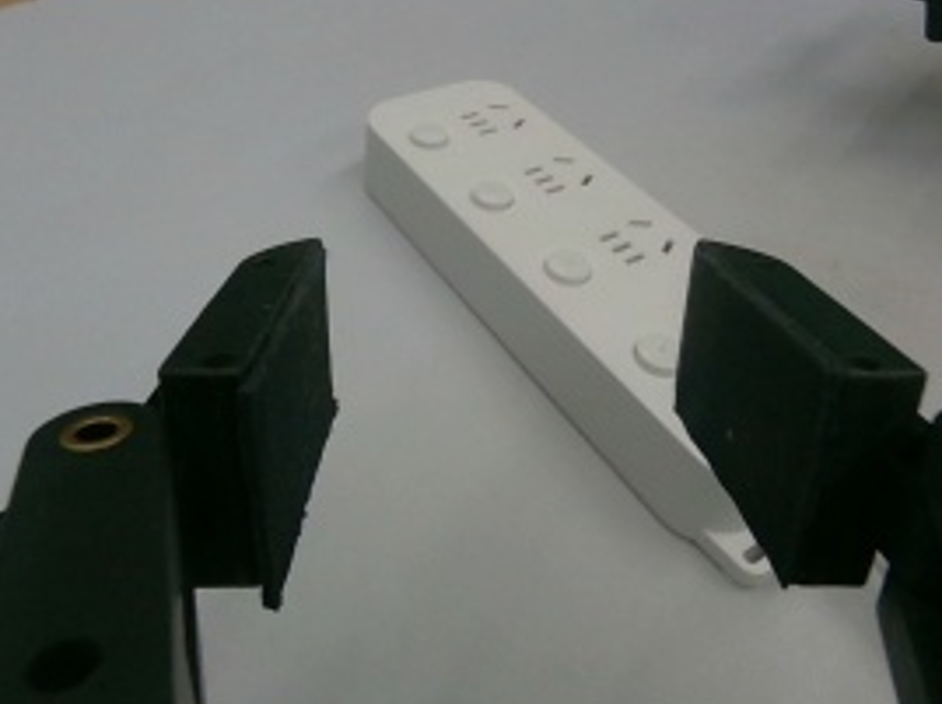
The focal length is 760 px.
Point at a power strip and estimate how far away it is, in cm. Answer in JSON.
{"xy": [555, 246], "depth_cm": 24.4}
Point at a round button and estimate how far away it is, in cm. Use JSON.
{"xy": [495, 197], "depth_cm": 25.7}
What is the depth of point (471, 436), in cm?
22.7
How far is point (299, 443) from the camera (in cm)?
9.4
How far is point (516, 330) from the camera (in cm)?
24.3
